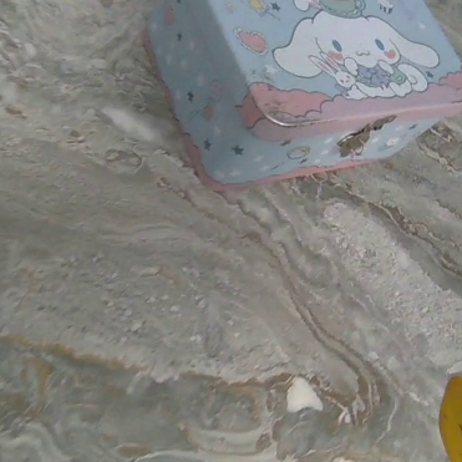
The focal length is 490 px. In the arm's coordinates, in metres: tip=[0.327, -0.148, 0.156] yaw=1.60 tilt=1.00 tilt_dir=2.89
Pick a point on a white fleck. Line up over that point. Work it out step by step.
White fleck: at (303, 395)
Going straight down, the gripper lands at: (67, 449)
Gap right in the picture ≈ 0.121 m
Gap up in the picture ≈ 0.028 m
Picture right, in the arm's axes = (cos(yaw), sin(yaw)) = (cos(1.60), sin(1.60)) = (-0.029, 1.000)
Picture up, in the arm's axes = (-sin(yaw), cos(yaw)) = (-1.000, -0.029)
Move = gap right × picture right + gap up × picture up = 0.121 × (-0.029, 1.000) + 0.028 × (-1.000, -0.029) = (-0.032, 0.120) m
Target = tip + move = (0.327, -0.148) + (-0.032, 0.120) = (0.295, -0.028) m
Distance to move = √((-0.032)² + 0.120²) = 0.124 m
Lined up already (within 0.02 m)? 0.124 ≥ 0.02, so no
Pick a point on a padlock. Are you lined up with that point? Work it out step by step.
Padlock: at (359, 138)
Going straight down, the gripper lands at: (67, 449)
Gap right in the picture ≈ 0.142 m
Gap up in the picture ≈ 0.166 m
Picture right, in the arm's axes = (cos(yaw), sin(yaw)) = (cos(1.60), sin(1.60)) = (-0.029, 1.000)
Picture up, in the arm's axes = (-sin(yaw), cos(yaw)) = (-1.000, -0.029)
Move = gap right × picture right + gap up × picture up = 0.142 × (-0.029, 1.000) + 0.166 × (-1.000, -0.029) = (-0.170, 0.137) m
Target = tip + move = (0.327, -0.148) + (-0.170, 0.137) = (0.157, -0.011) m
Distance to move = √((-0.170)² + 0.137²) = 0.218 m
Lined up (within 0.02 m)? 0.218 ≥ 0.02, so no
